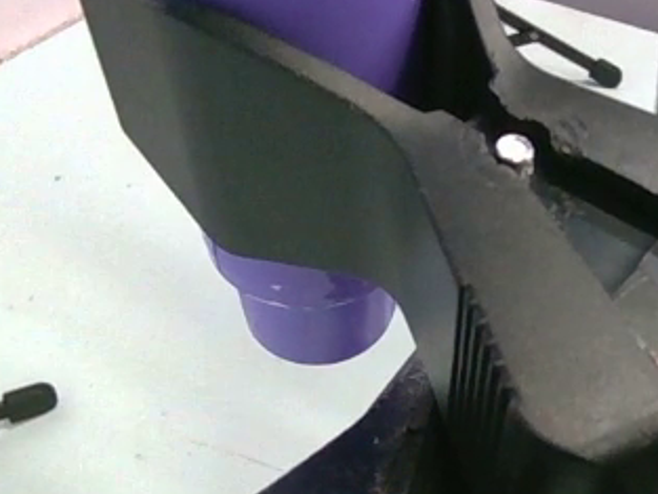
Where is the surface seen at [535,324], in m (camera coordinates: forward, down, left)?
(0.071, 0.006, -0.016)

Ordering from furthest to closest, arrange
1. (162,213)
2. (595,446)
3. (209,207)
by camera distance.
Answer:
(162,213) > (209,207) > (595,446)

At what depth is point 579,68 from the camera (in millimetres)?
624

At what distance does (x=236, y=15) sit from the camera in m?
0.099

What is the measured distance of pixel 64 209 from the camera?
58.2 centimetres

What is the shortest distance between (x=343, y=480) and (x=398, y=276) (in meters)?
0.021

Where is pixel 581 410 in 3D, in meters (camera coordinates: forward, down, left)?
(0.066, 0.012, -0.019)

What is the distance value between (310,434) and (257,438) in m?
0.024

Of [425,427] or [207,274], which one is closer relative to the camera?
[425,427]

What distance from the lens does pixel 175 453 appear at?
1.445 feet

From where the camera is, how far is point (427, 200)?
80mm

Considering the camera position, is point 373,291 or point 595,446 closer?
point 595,446

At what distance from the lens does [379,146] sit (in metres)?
0.088

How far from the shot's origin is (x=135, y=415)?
1.507ft

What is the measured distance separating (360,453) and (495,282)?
36 mm

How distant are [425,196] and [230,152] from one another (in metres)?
0.035

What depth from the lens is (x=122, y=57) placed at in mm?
113

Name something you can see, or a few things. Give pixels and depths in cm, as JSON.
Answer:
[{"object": "clip", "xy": [572, 322], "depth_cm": 7.0}]
